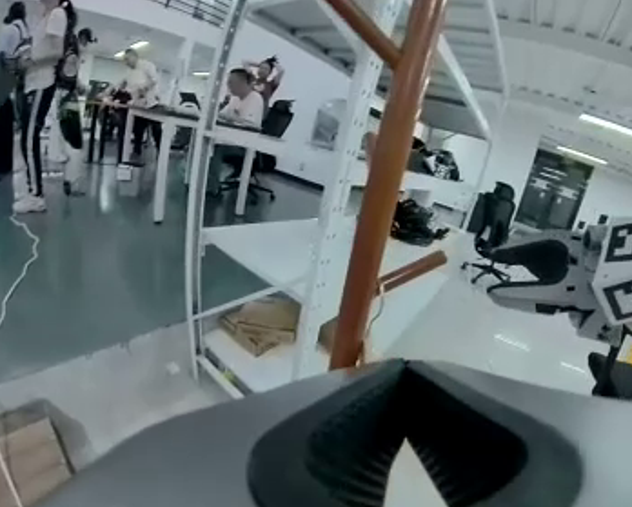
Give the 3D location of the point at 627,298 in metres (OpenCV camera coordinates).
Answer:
(0.246, 0.046, 0.129)

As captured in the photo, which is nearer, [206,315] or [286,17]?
[286,17]

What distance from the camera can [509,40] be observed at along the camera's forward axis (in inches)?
81.54

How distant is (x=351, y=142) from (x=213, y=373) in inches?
44.47

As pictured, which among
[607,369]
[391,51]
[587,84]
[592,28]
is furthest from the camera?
[587,84]

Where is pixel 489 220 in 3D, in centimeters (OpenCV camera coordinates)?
(182.4, -33.6, 248.5)

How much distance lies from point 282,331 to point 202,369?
50.9 centimetres

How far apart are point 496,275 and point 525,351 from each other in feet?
4.103

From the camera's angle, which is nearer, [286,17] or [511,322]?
[286,17]

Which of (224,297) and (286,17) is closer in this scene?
(286,17)

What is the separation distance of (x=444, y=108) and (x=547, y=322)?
2250 mm

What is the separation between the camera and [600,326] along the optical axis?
16.9 centimetres

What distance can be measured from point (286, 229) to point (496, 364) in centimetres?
160.5

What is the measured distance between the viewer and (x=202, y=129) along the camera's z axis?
2.774ft

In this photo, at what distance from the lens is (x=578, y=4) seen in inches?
39.39

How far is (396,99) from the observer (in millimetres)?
193

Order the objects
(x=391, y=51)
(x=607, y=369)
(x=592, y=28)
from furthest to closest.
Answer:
(x=592, y=28) > (x=607, y=369) > (x=391, y=51)

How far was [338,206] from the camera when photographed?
564 millimetres

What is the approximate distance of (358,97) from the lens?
46.8 cm

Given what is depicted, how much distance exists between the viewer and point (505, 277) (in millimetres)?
2710

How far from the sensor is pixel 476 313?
81.58 inches

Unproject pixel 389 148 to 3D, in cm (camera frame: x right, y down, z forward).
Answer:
(5.7, -8.6, 20.6)

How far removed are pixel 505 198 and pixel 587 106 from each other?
107.66 inches
